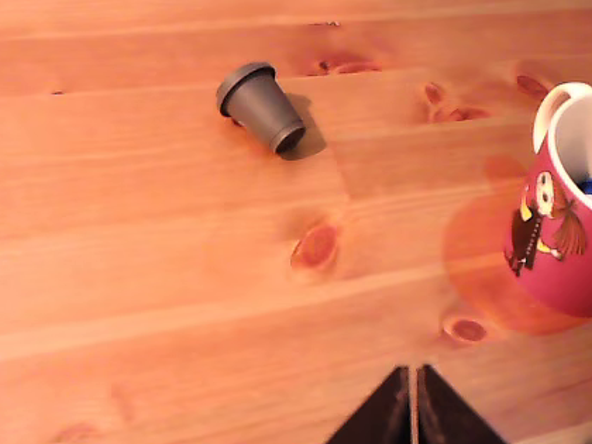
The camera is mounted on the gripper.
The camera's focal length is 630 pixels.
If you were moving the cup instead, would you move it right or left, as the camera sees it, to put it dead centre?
Left
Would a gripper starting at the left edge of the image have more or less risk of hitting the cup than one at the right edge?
Less
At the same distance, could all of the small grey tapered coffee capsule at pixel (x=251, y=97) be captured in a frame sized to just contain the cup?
Yes
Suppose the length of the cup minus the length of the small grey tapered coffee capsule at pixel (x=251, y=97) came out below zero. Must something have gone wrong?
Yes
